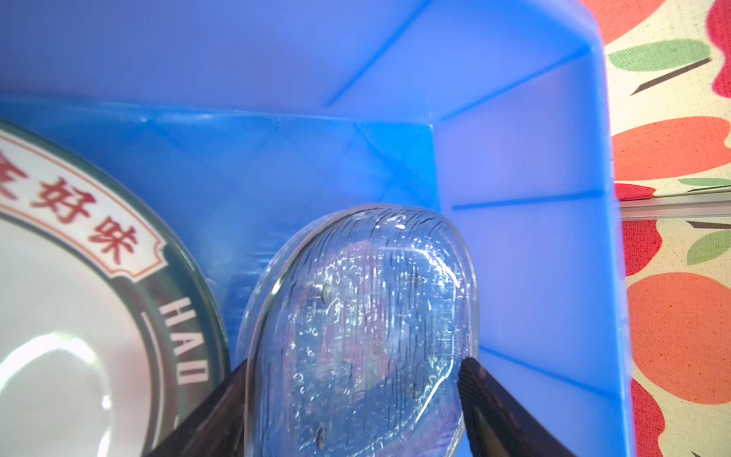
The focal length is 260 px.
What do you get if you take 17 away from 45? 28
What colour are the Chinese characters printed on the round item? Red
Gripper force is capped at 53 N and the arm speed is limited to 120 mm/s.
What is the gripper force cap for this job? 53 N
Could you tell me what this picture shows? A close view into a blue plastic container holding a round plate with a dark green rim and red Chinese characters, next to a clear, shiny, rounded object near dark gripper fingers.
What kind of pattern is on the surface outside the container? It has a fruit-and-leaf style pattern in red, orange and green on a cream background.
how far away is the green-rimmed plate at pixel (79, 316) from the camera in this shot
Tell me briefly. It's 8.3 cm away.
